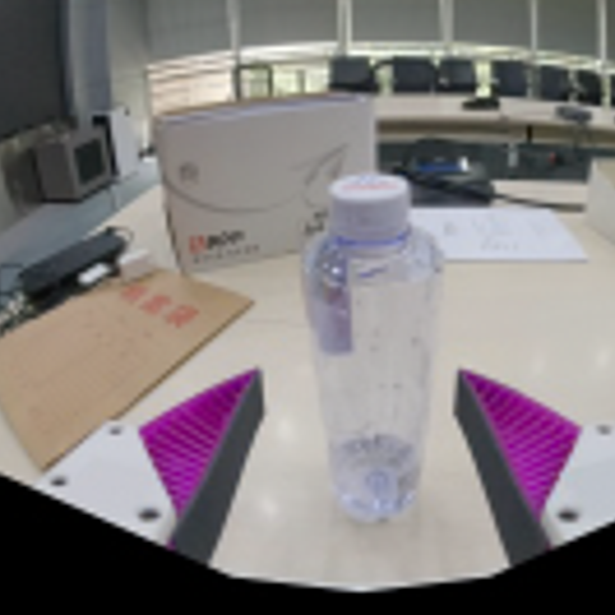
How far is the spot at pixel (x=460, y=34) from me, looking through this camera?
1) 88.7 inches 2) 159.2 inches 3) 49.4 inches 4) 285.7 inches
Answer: 2)
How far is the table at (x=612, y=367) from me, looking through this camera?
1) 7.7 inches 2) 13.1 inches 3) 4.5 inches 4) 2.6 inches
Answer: 2)
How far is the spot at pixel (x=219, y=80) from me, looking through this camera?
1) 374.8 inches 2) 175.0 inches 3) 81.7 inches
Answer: 2)
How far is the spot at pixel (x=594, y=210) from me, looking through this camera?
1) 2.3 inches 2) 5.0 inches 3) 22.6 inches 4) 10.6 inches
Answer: 3)
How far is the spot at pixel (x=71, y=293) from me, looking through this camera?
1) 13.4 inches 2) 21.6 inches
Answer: 2)
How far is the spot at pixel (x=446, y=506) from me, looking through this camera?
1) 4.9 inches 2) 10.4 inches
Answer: 2)
